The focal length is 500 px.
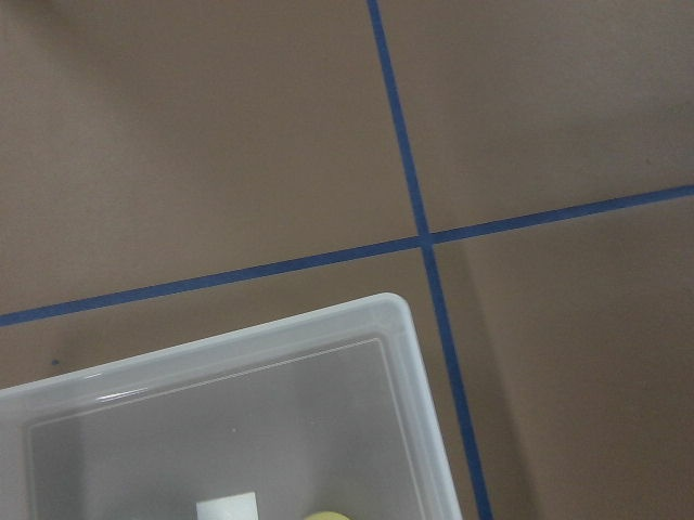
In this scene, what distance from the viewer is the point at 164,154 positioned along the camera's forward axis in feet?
1.495

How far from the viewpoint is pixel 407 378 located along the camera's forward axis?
39.8 centimetres

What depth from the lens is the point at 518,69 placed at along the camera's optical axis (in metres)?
0.464

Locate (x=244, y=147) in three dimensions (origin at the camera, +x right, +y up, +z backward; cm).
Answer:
(-9.3, 10.4, -45.4)

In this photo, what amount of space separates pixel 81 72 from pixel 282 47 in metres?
0.194

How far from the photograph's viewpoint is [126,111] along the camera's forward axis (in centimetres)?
46.9

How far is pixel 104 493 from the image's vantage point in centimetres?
38.5

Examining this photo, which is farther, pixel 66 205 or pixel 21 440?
pixel 66 205

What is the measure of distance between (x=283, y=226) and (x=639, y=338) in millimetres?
303

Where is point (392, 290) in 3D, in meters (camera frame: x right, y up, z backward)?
(0.037, -0.023, -0.417)

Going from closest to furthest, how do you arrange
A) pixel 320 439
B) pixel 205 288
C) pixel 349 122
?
pixel 320 439, pixel 205 288, pixel 349 122

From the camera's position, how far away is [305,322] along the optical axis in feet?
1.040

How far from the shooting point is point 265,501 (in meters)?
0.380

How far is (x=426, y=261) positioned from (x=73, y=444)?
0.318m

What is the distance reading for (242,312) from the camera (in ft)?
1.368

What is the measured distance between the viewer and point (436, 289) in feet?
1.365

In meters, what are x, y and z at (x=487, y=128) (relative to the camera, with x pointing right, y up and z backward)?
(0.125, 0.120, -0.450)

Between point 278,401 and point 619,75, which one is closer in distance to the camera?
point 278,401

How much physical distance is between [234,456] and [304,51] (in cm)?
36.4

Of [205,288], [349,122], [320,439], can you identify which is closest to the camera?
[320,439]

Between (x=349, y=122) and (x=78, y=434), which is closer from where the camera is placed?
(x=78, y=434)

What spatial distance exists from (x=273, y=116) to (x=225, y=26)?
0.111 metres

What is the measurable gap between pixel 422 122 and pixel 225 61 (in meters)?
0.196
